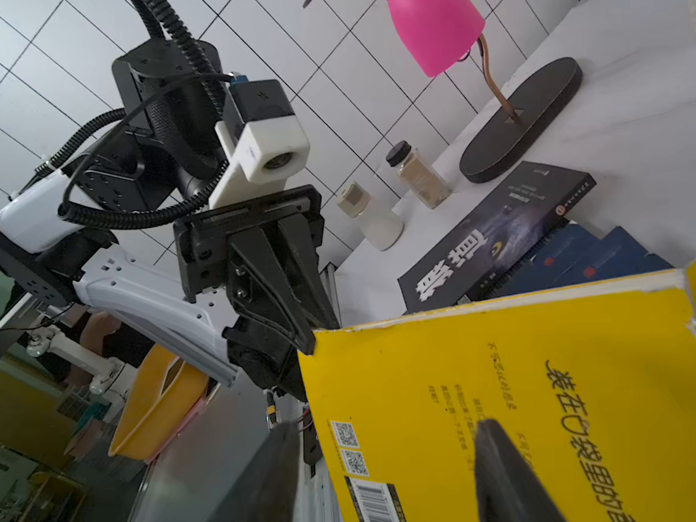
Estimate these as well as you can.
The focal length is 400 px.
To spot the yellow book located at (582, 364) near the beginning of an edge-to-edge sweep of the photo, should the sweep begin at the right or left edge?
right
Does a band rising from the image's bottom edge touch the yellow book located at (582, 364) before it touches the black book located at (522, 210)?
yes
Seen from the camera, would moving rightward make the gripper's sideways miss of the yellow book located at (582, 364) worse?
no
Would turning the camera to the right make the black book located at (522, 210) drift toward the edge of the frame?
no
